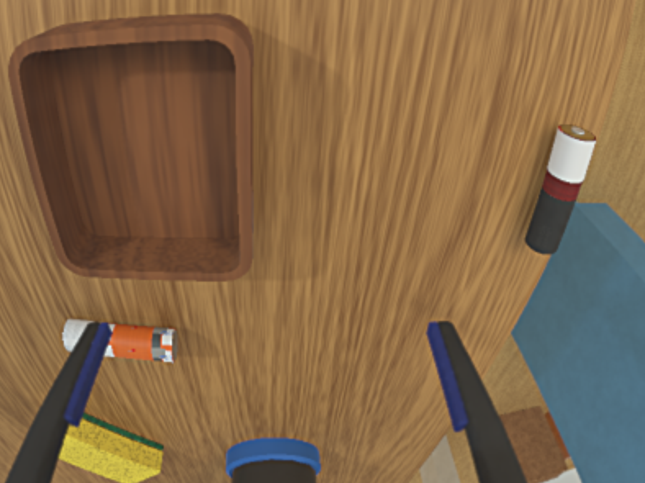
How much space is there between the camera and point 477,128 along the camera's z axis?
0.184 metres

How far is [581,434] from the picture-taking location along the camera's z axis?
1.264 m

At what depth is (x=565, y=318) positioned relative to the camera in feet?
4.713

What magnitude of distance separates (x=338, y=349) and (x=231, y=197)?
0.135 meters

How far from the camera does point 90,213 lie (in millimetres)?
185

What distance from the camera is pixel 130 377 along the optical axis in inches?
10.84

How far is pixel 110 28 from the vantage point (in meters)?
0.115

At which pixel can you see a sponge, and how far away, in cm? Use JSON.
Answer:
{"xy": [112, 451], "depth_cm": 30.3}

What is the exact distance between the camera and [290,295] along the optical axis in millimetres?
236

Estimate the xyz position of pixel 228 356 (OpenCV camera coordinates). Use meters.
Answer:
(-0.061, 0.076, 0.266)

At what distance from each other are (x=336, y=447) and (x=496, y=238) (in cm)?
26.3

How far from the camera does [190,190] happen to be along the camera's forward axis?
0.184 metres

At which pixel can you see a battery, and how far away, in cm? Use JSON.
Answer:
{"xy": [130, 341], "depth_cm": 22.5}

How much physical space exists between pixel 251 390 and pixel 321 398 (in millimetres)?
55

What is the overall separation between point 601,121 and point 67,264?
28.1 centimetres

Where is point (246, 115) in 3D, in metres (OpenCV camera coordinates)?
(-0.026, -0.043, 0.139)

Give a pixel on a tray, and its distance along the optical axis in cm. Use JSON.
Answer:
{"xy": [141, 144], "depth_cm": 16.7}
